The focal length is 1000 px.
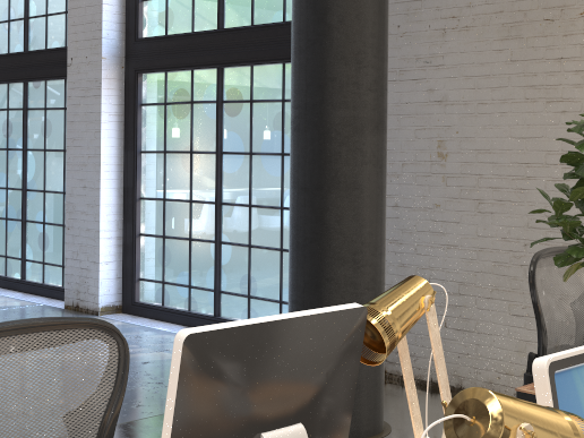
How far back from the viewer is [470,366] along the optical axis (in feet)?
20.9

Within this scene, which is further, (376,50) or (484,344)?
(484,344)

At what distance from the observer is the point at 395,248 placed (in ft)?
22.1

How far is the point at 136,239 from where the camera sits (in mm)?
9084

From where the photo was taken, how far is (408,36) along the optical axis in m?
6.58

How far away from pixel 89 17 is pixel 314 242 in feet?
15.1

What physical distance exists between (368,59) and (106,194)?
4.36 m

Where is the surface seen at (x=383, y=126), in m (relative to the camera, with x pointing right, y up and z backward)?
(0.49, 0.50, -5.37)

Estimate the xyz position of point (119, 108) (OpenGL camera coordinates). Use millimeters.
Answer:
(-1580, 1014, -9081)

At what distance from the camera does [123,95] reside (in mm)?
9106

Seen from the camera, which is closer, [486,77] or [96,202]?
[486,77]

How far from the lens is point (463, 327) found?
640 cm

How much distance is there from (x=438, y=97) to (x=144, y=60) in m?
3.40

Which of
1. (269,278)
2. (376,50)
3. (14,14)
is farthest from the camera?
(14,14)

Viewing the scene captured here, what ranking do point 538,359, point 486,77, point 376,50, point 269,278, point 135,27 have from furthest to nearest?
1. point 135,27
2. point 269,278
3. point 486,77
4. point 376,50
5. point 538,359

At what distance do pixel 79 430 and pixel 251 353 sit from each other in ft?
3.19

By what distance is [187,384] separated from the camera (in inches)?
66.9

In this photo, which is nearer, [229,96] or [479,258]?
[479,258]

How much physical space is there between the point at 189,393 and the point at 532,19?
4779 mm

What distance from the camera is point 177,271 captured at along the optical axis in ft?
28.8

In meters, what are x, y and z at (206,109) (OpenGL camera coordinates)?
(-0.72, 0.93, -8.44)

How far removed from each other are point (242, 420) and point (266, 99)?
630 centimetres

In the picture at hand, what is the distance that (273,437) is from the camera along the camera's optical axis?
1.84m
